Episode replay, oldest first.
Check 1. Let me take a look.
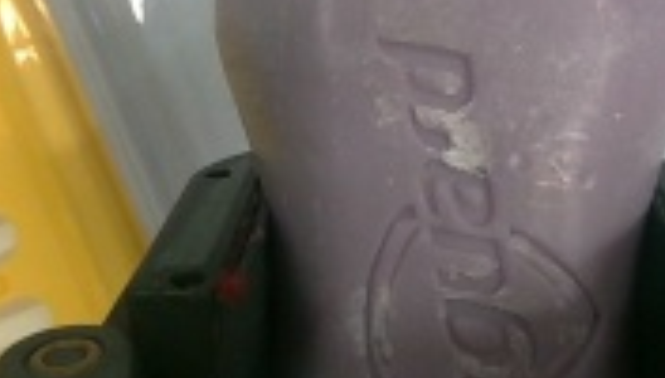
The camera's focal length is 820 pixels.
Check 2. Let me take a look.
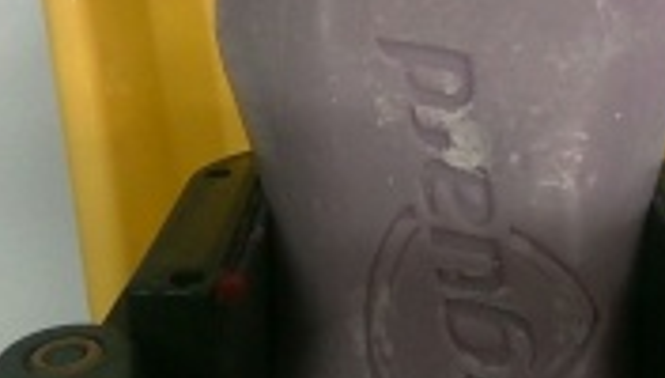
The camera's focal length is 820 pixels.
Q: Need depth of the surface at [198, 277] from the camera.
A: 7.2 cm
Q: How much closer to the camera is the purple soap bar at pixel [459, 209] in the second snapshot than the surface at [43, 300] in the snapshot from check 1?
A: 8.9 cm
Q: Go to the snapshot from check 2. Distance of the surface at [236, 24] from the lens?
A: 7.7 cm
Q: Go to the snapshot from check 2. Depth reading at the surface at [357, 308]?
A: 7.3 cm
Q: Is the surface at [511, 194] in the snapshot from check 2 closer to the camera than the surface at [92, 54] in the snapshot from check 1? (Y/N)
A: Y
